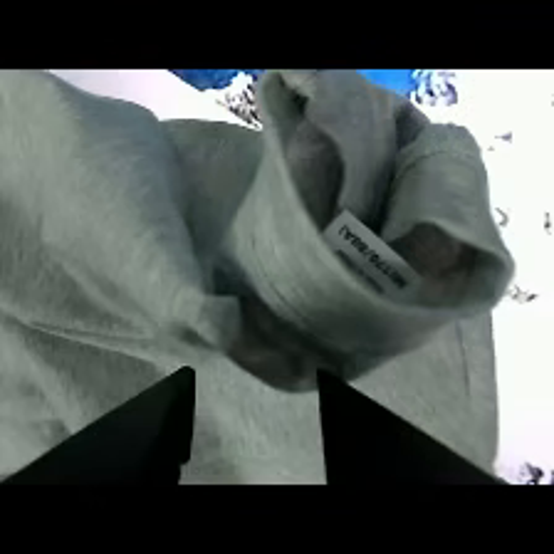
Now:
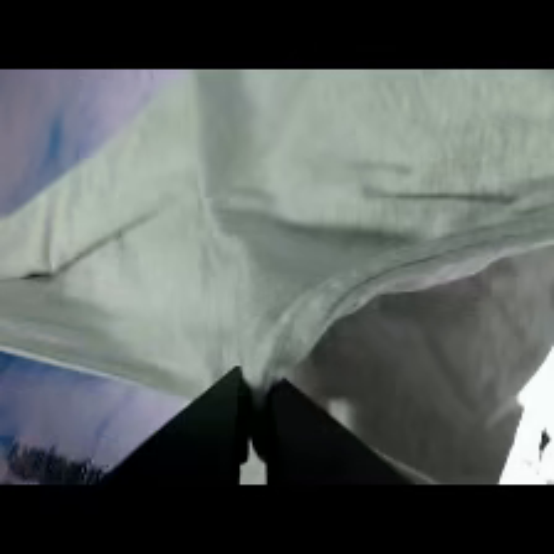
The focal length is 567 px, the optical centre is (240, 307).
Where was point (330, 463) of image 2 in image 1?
on the gripper
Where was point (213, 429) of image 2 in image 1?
on the gripper
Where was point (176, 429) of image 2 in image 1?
on the gripper
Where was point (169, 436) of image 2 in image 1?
on the gripper
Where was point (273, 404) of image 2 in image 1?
on the gripper
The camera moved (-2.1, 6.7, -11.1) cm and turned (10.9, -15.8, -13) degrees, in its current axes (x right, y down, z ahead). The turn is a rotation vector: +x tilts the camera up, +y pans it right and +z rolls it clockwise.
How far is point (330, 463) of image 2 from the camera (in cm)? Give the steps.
Match in image 1: it moves with the camera, so can't triangulate
Estimated depth ~ 10.6 cm
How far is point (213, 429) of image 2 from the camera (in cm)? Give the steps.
Match in image 1: it moves with the camera, so can't triangulate
Estimated depth ~ 12.1 cm
